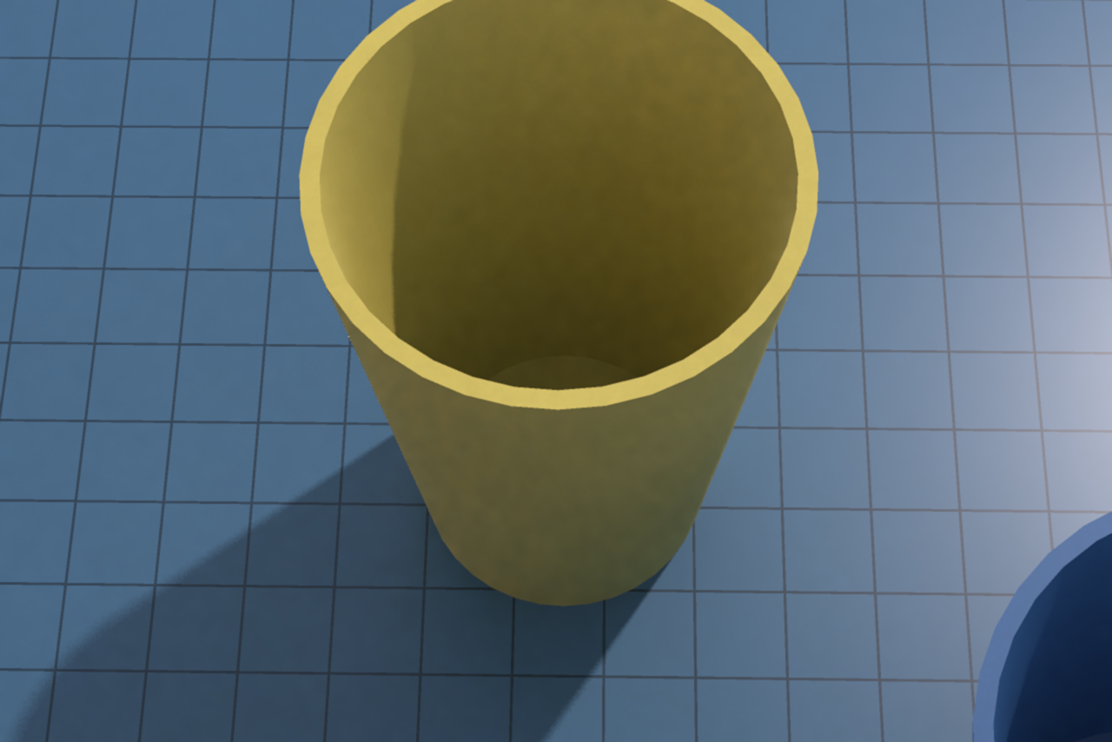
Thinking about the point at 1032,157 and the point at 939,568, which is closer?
the point at 939,568

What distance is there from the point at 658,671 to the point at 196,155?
0.485ft

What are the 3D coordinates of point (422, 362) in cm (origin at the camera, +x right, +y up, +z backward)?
(-1.9, 0.1, -31.2)

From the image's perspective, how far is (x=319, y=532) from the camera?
0.422 meters

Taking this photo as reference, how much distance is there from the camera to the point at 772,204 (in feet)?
1.125

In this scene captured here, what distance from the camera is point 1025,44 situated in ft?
1.542

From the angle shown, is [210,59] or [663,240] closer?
[663,240]

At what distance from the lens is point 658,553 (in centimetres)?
40.3

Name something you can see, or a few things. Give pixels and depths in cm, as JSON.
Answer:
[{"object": "cup", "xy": [559, 266], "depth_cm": 40.8}]

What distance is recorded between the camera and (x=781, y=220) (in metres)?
0.337

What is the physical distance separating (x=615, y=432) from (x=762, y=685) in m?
0.104

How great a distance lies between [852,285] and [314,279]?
11.0 cm

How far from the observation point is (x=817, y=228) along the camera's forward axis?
17.75 inches

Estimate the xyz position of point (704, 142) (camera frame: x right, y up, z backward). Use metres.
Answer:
(0.024, 0.038, -0.360)

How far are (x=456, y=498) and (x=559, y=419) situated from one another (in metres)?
0.059

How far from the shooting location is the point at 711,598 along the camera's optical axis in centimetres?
41.6

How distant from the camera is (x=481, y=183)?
0.381 metres

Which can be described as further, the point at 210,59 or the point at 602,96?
the point at 210,59
